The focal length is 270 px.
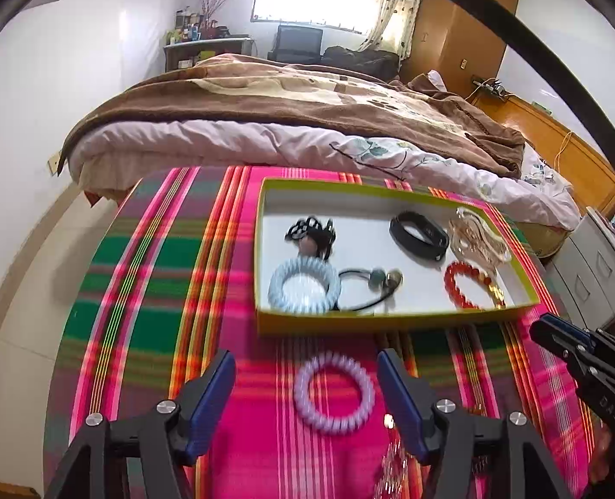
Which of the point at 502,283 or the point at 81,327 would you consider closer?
the point at 81,327

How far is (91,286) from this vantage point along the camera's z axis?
0.572 feet

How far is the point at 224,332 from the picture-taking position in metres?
0.17

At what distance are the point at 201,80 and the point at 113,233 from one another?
703 mm

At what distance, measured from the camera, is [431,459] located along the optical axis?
5.4 centimetres

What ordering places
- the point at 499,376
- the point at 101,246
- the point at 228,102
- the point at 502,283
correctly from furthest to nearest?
the point at 228,102 → the point at 502,283 → the point at 101,246 → the point at 499,376

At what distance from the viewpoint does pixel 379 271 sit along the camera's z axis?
21.2 centimetres

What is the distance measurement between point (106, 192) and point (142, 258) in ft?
1.72

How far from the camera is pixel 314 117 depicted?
0.64 m

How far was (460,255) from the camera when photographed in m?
0.26

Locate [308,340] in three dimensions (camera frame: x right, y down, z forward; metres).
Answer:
(0.001, 0.063, 0.176)

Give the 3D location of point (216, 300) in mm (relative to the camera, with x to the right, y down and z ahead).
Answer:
(-69, 37, 189)

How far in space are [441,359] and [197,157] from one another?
605mm

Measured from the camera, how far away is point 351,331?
6.95 inches

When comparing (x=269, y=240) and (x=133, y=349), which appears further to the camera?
(x=269, y=240)

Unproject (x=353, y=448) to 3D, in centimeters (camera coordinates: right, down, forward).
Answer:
(2.8, 11.9, 12.7)

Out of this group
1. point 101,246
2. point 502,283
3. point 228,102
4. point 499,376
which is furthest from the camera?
point 228,102

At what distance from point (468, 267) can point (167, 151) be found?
0.62 meters

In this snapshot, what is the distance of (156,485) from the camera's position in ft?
0.12

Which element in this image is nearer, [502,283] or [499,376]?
[499,376]

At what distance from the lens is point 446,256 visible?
0.26m

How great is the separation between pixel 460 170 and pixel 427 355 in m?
0.63

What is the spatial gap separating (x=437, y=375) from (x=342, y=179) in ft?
0.85
